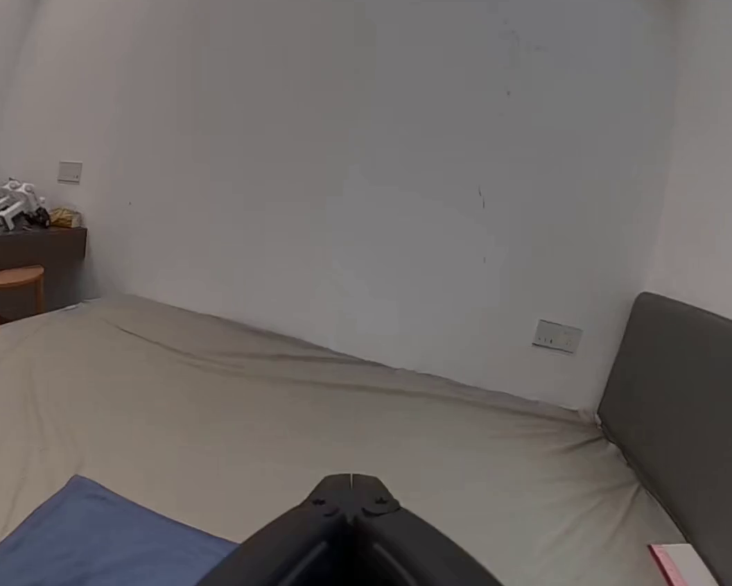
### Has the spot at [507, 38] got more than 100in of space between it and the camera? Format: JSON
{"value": false}

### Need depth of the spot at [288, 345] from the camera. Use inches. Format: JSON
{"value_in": 53}

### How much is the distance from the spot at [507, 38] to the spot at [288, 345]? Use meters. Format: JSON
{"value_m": 1.35}

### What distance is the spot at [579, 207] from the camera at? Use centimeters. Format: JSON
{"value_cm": 122}

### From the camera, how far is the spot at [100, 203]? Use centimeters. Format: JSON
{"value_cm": 146}

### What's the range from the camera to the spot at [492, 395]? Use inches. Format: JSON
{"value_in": 52}

